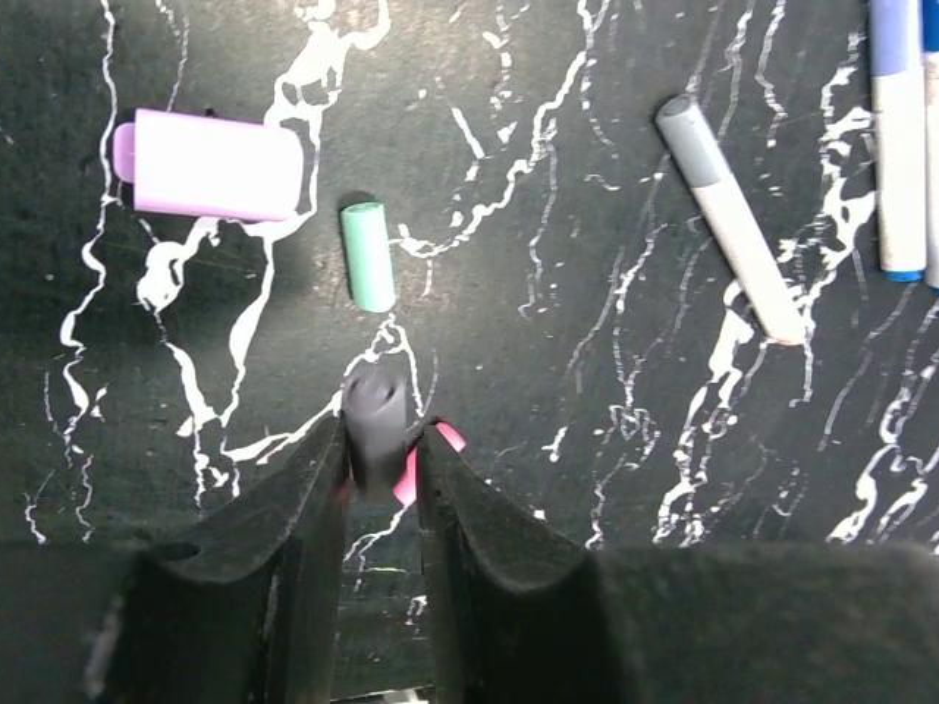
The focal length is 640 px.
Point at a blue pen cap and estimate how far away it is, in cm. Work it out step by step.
Pixel: (904, 44)
Opposite edges: (870, 38), (919, 38)
Span in the image = 919 - 870 = 49 px
True span ~ 1.6 cm
Depth = focal length * true span / span in the image = 640 * 1.6 / 49 = 20.9 cm
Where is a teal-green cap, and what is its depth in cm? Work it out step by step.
Pixel: (363, 220)
Opposite edges: (361, 204), (376, 312)
Span in the image = sqrt((376 - 361)**2 + (312 - 204)**2) = 109 px
True span ~ 3.2 cm
Depth = focal length * true span / span in the image = 640 * 3.2 / 109 = 18.8 cm
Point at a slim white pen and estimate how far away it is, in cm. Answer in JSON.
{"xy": [678, 121], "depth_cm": 19.9}
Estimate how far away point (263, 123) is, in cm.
16.7
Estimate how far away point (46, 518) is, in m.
0.195
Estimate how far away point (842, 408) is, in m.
0.303
